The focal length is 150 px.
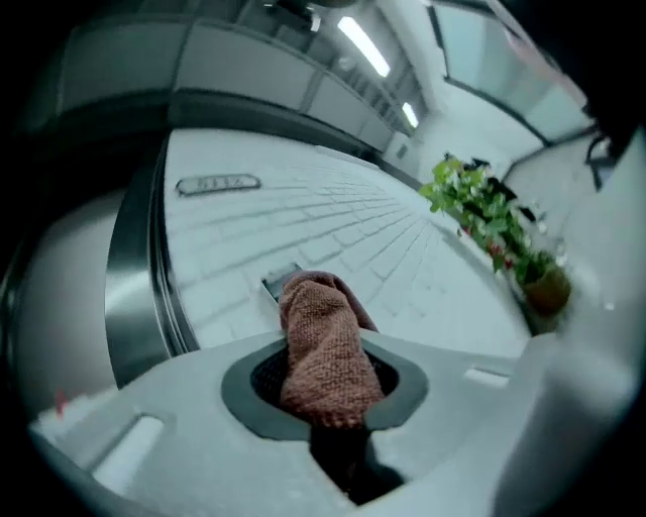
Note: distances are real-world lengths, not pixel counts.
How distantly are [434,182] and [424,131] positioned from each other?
4568 millimetres

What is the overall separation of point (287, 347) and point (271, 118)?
88.47 inches

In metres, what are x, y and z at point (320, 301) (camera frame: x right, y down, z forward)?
(-0.002, 0.025, 0.084)

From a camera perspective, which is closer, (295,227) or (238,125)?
(295,227)

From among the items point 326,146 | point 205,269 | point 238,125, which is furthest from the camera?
point 326,146

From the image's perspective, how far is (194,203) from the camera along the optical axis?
301mm

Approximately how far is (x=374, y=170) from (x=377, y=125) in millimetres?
998

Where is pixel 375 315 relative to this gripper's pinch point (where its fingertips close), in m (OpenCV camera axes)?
(0.090, 0.056, 0.156)

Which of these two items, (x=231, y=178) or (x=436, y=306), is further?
(x=231, y=178)

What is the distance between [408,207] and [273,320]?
4.099 feet

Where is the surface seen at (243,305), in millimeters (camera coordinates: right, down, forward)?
(-115, 70, 199)

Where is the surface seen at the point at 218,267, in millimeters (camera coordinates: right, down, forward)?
(-174, 17, 224)

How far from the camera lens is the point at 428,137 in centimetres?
336.0

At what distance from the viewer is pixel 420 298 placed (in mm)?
347

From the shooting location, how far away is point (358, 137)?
2.25 metres

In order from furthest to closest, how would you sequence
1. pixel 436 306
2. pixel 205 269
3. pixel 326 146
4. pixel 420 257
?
pixel 326 146, pixel 420 257, pixel 436 306, pixel 205 269

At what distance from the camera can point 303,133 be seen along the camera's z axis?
183.1 centimetres

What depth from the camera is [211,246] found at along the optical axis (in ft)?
0.80

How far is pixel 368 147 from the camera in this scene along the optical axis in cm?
291.0

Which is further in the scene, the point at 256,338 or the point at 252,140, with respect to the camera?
the point at 252,140

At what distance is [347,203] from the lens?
625mm

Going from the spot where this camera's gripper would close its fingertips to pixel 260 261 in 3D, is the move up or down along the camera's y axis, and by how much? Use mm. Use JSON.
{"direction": "up", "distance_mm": 46}

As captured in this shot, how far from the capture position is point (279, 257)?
0.29 metres

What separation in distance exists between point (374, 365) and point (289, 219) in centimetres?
37.6

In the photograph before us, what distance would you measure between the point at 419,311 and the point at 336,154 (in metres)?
1.93

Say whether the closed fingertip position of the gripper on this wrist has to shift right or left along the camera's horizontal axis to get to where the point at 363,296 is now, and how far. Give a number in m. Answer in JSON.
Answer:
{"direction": "right", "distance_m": 0.072}

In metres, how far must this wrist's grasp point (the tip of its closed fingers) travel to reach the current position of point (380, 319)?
0.19
